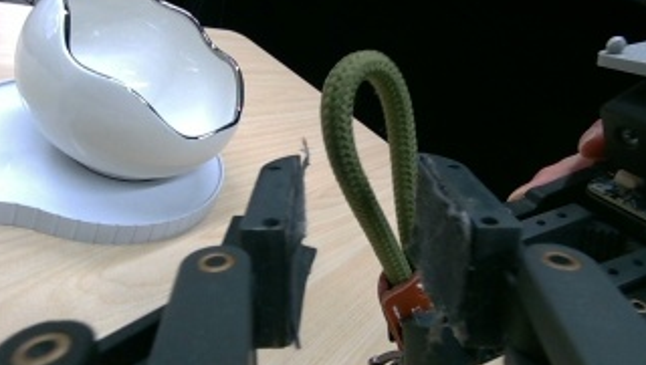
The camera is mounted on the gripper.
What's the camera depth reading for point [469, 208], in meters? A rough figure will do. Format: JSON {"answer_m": 0.08}
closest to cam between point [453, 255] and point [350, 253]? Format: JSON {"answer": "point [453, 255]"}
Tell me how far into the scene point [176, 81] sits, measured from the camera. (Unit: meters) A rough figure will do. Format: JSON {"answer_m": 0.32}
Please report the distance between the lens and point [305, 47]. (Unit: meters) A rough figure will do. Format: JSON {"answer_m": 1.31}
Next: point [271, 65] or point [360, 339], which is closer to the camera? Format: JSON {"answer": "point [360, 339]"}
